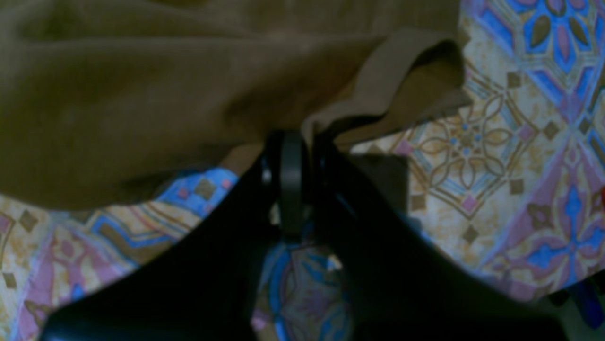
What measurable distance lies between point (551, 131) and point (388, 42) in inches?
3.92

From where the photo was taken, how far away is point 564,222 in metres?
0.138

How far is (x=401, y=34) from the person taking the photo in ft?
0.346

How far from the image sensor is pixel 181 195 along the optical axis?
0.368 ft

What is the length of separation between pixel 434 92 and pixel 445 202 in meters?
0.053

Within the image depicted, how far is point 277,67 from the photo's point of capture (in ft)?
0.327

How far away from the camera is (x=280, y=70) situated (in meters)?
0.100

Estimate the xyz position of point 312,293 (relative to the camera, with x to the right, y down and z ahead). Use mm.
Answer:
(5, 59, 125)

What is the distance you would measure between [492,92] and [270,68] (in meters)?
0.105

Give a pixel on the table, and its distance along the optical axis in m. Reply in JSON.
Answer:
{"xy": [496, 190], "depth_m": 0.130}

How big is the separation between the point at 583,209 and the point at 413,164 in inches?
4.12

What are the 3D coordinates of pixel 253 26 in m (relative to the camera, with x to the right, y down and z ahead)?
(-0.020, -0.057, 0.102)

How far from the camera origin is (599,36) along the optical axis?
0.124 metres

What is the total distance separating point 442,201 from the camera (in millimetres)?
127

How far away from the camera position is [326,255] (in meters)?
0.123
